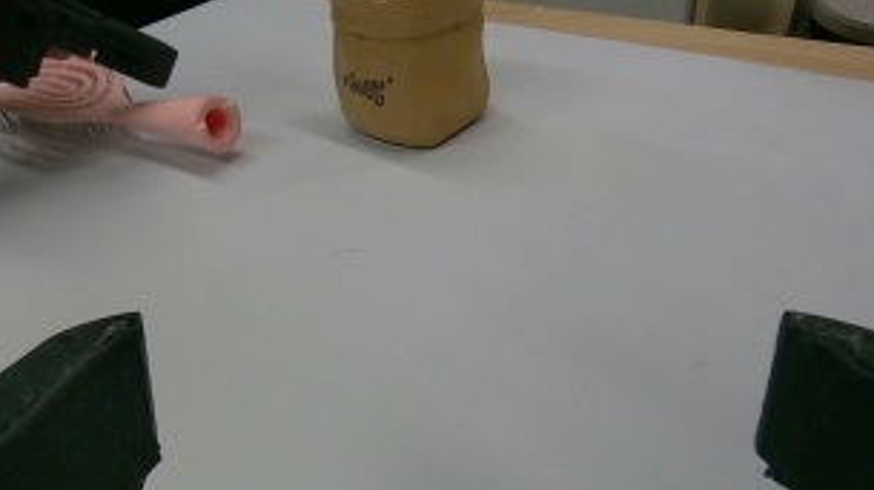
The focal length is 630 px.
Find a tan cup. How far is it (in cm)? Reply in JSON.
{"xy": [414, 84], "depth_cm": 30.3}
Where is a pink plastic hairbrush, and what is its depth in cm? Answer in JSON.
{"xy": [75, 110], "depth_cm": 38.1}
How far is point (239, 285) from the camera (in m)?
0.263
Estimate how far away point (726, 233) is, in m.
0.240
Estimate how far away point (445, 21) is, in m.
0.289
